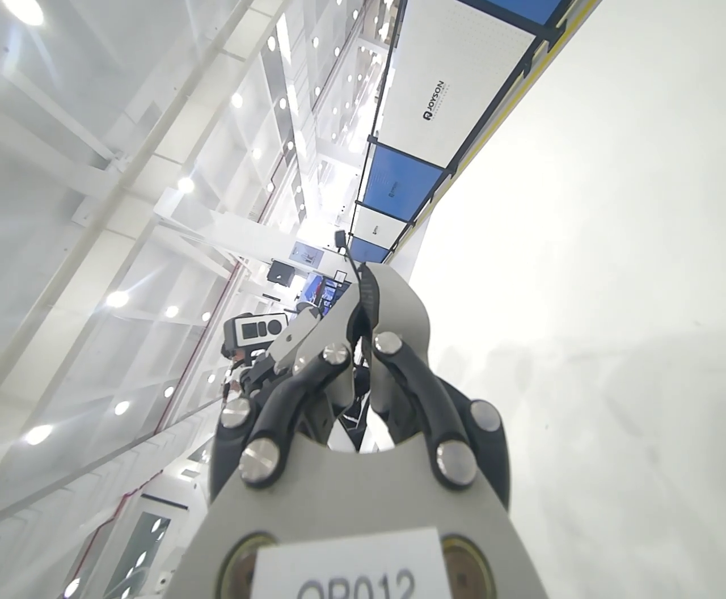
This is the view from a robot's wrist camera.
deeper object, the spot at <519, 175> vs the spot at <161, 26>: the spot at <161, 26>
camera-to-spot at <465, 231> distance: 0.41 meters
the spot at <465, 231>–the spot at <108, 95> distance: 6.22 meters
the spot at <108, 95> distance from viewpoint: 3.93 meters
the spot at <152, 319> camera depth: 5.62 meters
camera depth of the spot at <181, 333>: 6.66 meters
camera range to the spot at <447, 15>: 1.71 meters
